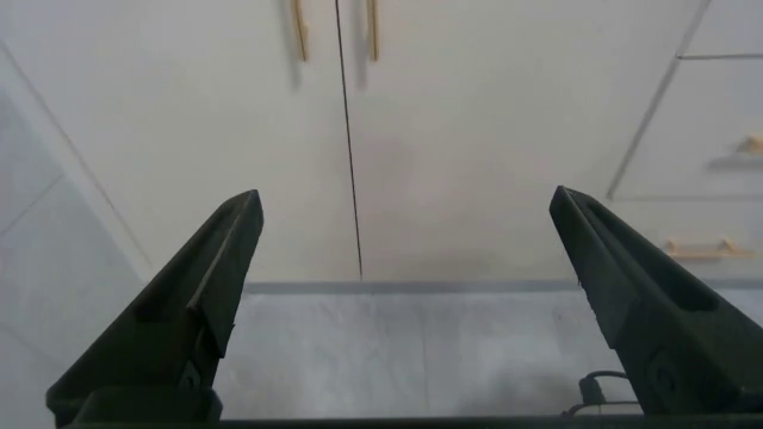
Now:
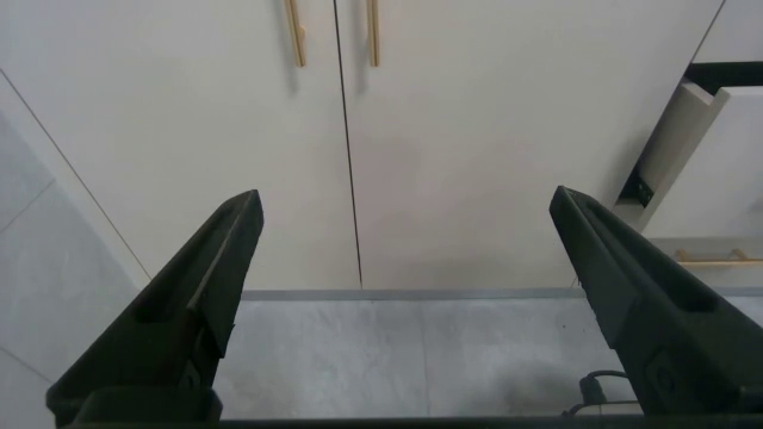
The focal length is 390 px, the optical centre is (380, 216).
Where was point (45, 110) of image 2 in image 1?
[56, 106]
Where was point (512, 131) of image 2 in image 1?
[507, 126]
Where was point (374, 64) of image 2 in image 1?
[374, 59]
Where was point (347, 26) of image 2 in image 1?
[348, 24]
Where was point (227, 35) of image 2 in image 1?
[232, 33]
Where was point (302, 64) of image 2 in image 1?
[305, 59]
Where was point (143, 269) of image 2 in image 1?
[149, 264]
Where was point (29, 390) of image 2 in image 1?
[40, 377]
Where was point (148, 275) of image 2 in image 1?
[153, 270]
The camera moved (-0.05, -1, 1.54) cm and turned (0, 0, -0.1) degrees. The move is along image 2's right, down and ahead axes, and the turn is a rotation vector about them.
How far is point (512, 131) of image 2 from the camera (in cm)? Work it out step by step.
In image 1: (507, 126)
Lens distortion: small
Without the rotation = (507, 126) rotated by (0, 0, 0.1) degrees = (507, 126)
Parallax in x = 507 - 512 = -5 px, too small to triangulate
Depth ≈ 46.5 cm
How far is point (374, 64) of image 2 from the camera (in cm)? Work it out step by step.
In image 1: (374, 59)
Lens distortion: small
Without the rotation = (374, 59) rotated by (0, 0, 0.1) degrees = (374, 59)
Parallax in y = 59 - 64 = -5 px, too small to triangulate
Depth ≈ 40.4 cm
